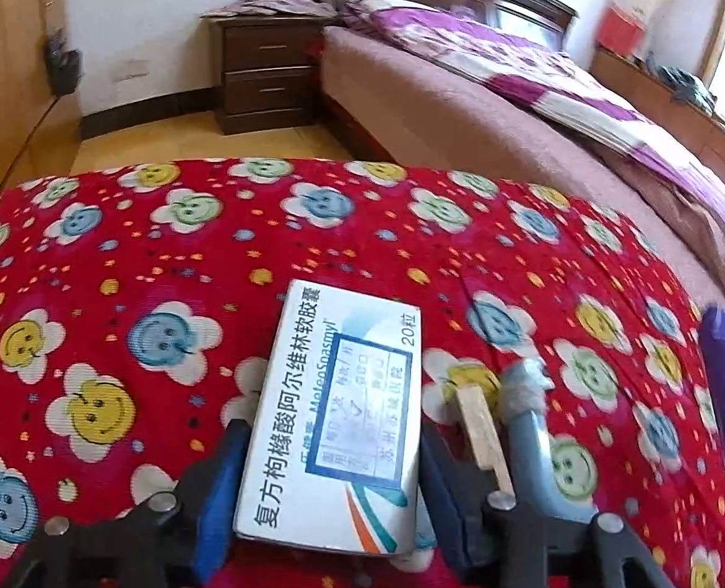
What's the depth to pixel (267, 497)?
Around 9cm.

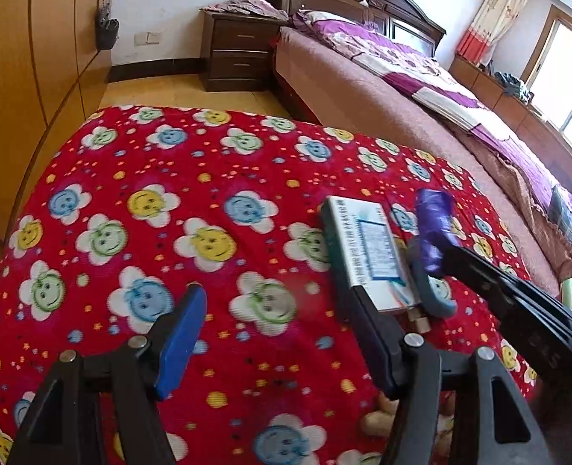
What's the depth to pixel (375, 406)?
Around 13cm.

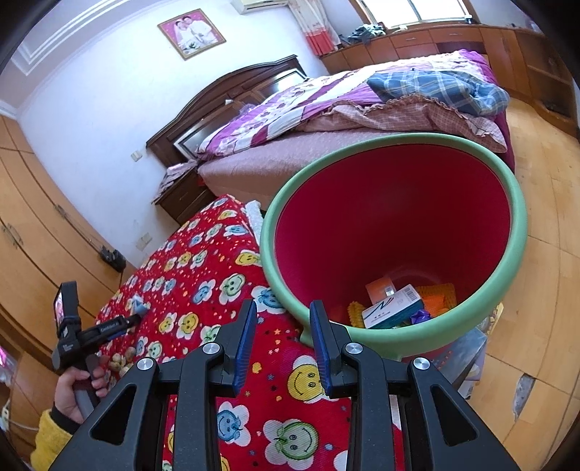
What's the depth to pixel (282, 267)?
Around 20cm.

